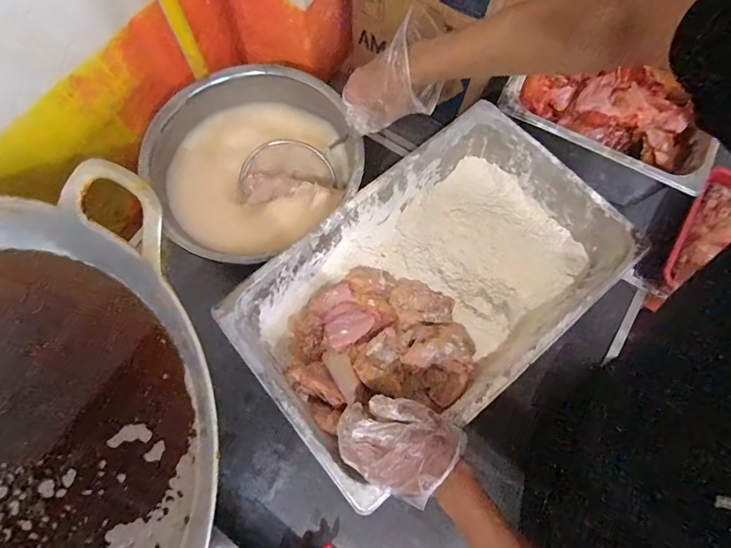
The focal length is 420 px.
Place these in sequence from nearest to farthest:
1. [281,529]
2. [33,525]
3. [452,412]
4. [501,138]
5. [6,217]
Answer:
[33,525] < [6,217] < [452,412] < [281,529] < [501,138]

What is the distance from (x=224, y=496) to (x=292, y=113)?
2.010ft

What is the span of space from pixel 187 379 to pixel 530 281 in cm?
52.3

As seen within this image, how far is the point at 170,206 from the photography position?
2.128ft

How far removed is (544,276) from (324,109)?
457mm

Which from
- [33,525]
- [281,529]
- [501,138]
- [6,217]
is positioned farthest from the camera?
[501,138]

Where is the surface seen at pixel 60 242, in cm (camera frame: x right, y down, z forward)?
(-32.9, -3.4, 45.5)

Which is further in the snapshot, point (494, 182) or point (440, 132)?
point (494, 182)

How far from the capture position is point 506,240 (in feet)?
2.276

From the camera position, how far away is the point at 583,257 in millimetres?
663

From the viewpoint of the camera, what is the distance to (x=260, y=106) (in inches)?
28.33

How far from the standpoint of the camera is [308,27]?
0.701m

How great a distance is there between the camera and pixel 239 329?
564mm

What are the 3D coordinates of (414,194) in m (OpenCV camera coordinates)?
(0.082, -0.135, 0.715)

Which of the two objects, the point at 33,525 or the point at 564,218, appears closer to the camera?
the point at 33,525

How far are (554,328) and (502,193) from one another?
262 mm

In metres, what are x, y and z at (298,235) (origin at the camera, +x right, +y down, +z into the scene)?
(-0.100, -0.058, 0.629)

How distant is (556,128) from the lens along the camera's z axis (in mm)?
643

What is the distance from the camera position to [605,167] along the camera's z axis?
0.679m

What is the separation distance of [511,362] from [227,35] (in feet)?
2.394

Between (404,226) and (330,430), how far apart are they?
1.164 ft

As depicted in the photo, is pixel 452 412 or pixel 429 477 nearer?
pixel 429 477

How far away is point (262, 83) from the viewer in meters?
0.708
